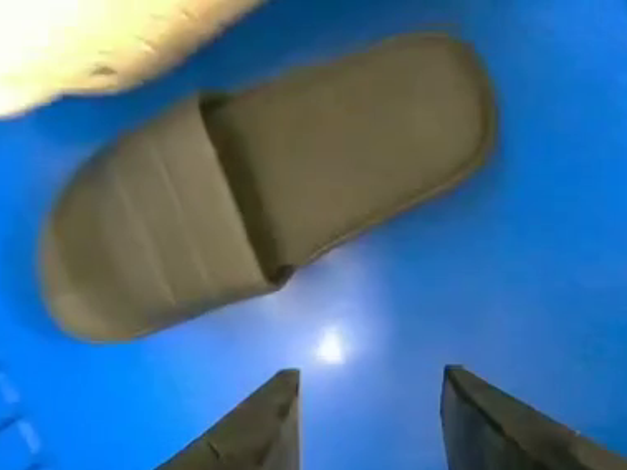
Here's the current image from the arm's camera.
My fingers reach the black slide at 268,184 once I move 38 mm to the left, 16 mm up and 163 mm forward.
